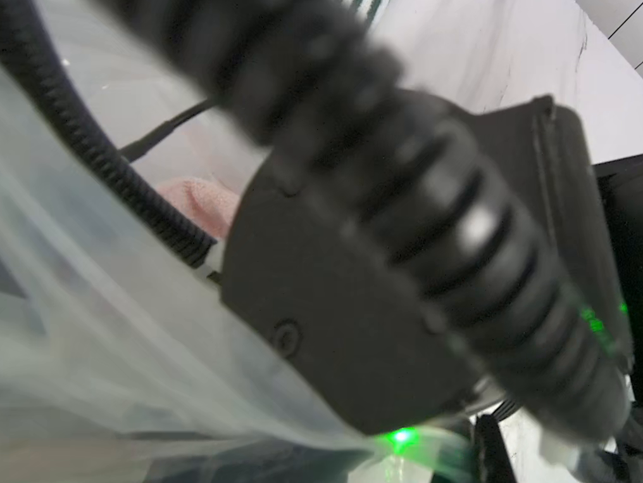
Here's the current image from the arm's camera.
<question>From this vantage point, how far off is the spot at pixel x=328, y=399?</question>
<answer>3 inches</answer>
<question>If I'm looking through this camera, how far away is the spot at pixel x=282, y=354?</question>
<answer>3 inches</answer>
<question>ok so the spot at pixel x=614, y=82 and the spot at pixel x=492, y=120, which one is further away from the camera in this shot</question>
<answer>the spot at pixel x=614, y=82</answer>
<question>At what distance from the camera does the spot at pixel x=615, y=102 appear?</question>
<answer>18 inches</answer>
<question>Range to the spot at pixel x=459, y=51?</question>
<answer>17 inches</answer>
